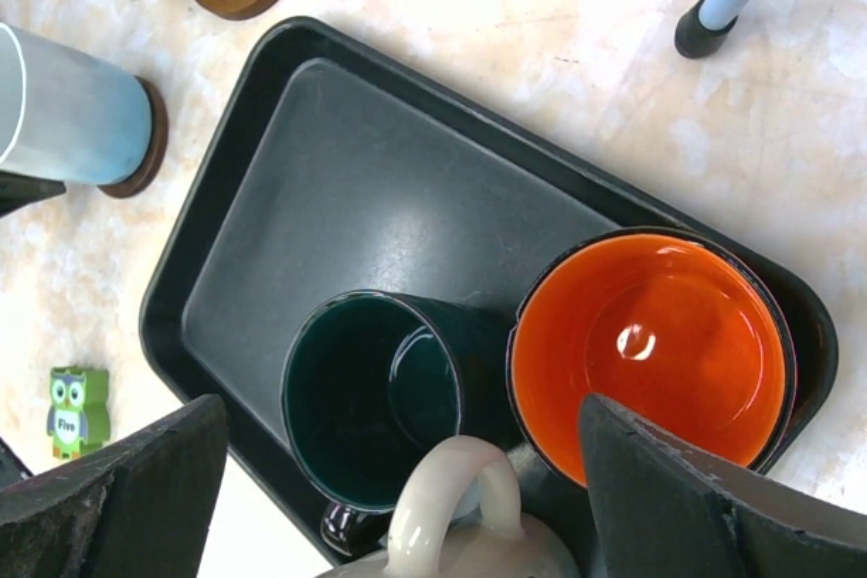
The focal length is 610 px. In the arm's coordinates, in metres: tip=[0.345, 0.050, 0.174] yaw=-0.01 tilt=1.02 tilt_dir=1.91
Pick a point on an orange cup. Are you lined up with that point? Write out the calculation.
Orange cup: pixel (653, 329)
Where the gripper would land if lowered straight down: (505, 396)
Error right in the picture ≈ 0.039 m
Error up in the picture ≈ 0.026 m
Picture right, in the arm's axes = (cos(yaw), sin(yaw)) = (cos(-0.01), sin(-0.01)) = (1.000, -0.010)
Picture up, in the arm's axes = (-sin(yaw), cos(yaw)) = (0.010, 1.000)
Move = error right × picture right + error up × picture up = 0.039 × (1.000, -0.010) + 0.026 × (0.010, 1.000) = (0.039, 0.026) m
Target = tip + move = (0.345, 0.050) + (0.039, 0.026) = (0.384, 0.076) m
Length of the move = √(0.039² + 0.026²) = 0.047 m
Lined up (within 0.02 m)? 0.047 ≥ 0.02, so no
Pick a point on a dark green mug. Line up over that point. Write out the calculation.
Dark green mug: pixel (394, 367)
Where the gripper would land if lowered straight down: (505, 396)
Error right in the picture ≈ -0.090 m
Error up in the picture ≈ 0.009 m
Picture right, in the arm's axes = (cos(yaw), sin(yaw)) = (cos(-0.01), sin(-0.01)) = (1.000, -0.010)
Picture up, in the arm's axes = (-sin(yaw), cos(yaw)) = (0.010, 1.000)
Move = error right × picture right + error up × picture up = -0.090 × (1.000, -0.010) + 0.009 × (0.010, 1.000) = (-0.090, 0.010) m
Target = tip + move = (0.345, 0.050) + (-0.090, 0.010) = (0.255, 0.060) m
Length of the move = √((-0.090)² + 0.010²) = 0.091 m
Already lined up (within 0.02 m)? 0.091 ≥ 0.02, so no
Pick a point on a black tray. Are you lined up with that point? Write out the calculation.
Black tray: pixel (374, 186)
Where the gripper would land if lowered straight down: (505, 396)
Error right in the picture ≈ -0.108 m
Error up in the picture ≈ 0.111 m
Picture right, in the arm's axes = (cos(yaw), sin(yaw)) = (cos(-0.01), sin(-0.01)) = (1.000, -0.010)
Picture up, in the arm's axes = (-sin(yaw), cos(yaw)) = (0.010, 1.000)
Move = error right × picture right + error up × picture up = -0.108 × (1.000, -0.010) + 0.111 × (0.010, 1.000) = (-0.107, 0.112) m
Target = tip + move = (0.345, 0.050) + (-0.107, 0.112) = (0.238, 0.162) m
Length of the move = √((-0.107)² + 0.112²) = 0.155 m
Lined up (within 0.02 m)? 0.155 ≥ 0.02, so no
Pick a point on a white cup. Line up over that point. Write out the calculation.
White cup: pixel (53, 109)
Where the gripper would land if lowered straight down: (505, 396)
Error right in the picture ≈ -0.292 m
Error up in the picture ≈ 0.164 m
Picture right, in the arm's axes = (cos(yaw), sin(yaw)) = (cos(-0.01), sin(-0.01)) = (1.000, -0.010)
Picture up, in the arm's axes = (-sin(yaw), cos(yaw)) = (0.010, 1.000)
Move = error right × picture right + error up × picture up = -0.292 × (1.000, -0.010) + 0.164 × (0.010, 1.000) = (-0.290, 0.167) m
Target = tip + move = (0.345, 0.050) + (-0.290, 0.167) = (0.055, 0.217) m
Length of the move = √((-0.290)² + 0.167²) = 0.335 m
Already lined up (within 0.02 m)? 0.335 ≥ 0.02, so no
